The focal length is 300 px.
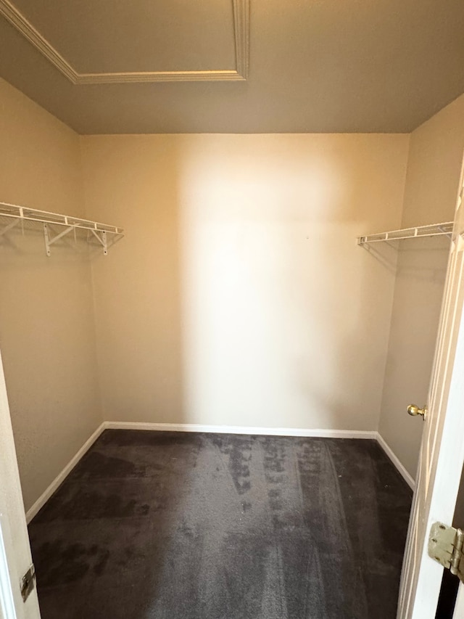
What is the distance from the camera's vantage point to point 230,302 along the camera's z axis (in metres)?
2.39

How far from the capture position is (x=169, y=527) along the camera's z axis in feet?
5.59

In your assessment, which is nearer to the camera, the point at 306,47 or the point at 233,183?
the point at 306,47

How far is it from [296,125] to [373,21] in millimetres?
922

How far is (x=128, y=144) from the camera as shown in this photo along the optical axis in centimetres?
222

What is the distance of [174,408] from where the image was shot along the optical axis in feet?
8.48

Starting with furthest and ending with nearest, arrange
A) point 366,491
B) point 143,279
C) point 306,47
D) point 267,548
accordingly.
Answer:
point 143,279 > point 366,491 > point 267,548 > point 306,47

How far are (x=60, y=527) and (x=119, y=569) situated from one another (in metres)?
0.48

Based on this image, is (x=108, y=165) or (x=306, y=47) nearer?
(x=306, y=47)

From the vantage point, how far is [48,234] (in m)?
1.90

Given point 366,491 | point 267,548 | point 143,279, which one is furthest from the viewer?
point 143,279

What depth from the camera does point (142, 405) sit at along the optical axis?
259 centimetres

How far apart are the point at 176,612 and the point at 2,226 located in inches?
79.9

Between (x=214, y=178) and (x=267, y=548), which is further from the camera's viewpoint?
(x=214, y=178)

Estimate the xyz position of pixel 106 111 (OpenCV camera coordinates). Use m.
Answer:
(-0.78, -1.22, 1.85)

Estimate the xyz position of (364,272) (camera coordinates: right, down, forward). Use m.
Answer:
(1.02, -0.28, 2.29)

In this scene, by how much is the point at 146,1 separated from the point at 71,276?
1607mm

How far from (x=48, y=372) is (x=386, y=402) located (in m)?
2.47

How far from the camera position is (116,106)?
1.79 metres

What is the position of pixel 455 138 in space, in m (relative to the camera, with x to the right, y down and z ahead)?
(1.24, -0.95, 1.66)

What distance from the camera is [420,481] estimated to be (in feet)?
3.15

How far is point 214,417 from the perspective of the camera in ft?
8.50

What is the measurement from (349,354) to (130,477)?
1.87m
